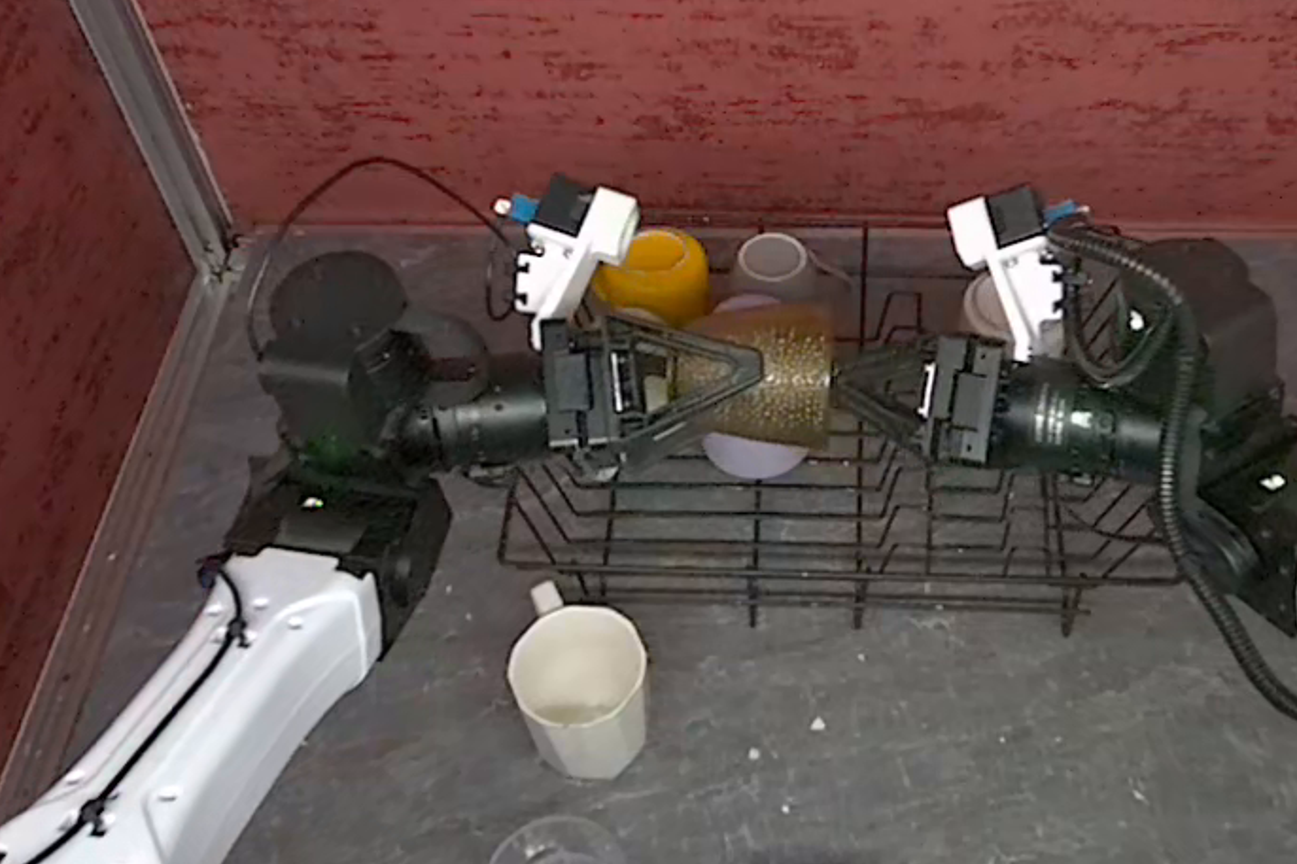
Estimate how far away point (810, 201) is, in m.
1.252
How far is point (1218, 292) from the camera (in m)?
0.607
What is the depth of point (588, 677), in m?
0.903
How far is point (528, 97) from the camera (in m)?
1.158
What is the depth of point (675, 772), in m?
0.920
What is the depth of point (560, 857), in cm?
83.2
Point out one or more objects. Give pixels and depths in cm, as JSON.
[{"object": "grey white mug", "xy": [778, 258], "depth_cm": 105.1}, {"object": "cream white mug", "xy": [577, 673], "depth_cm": 90.2}]
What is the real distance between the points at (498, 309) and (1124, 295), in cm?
31.1
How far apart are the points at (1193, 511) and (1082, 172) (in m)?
0.655
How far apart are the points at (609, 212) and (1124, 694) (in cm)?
52.1
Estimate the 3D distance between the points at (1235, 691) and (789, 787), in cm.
32.2
